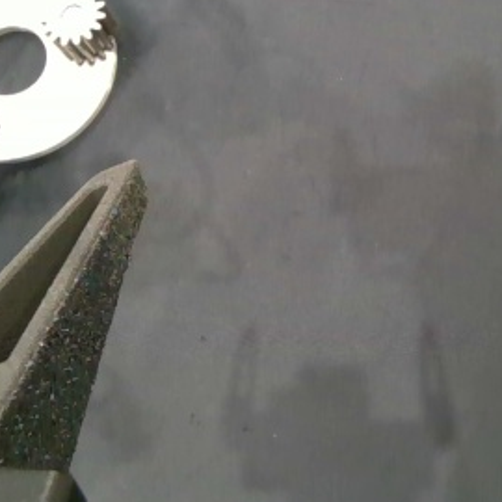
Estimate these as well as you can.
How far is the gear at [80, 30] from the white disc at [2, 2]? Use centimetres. 7.4 cm
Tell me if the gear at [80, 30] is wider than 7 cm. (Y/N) N
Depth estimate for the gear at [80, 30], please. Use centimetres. 38.9 cm
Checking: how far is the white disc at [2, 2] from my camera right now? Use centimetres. 41.3 cm
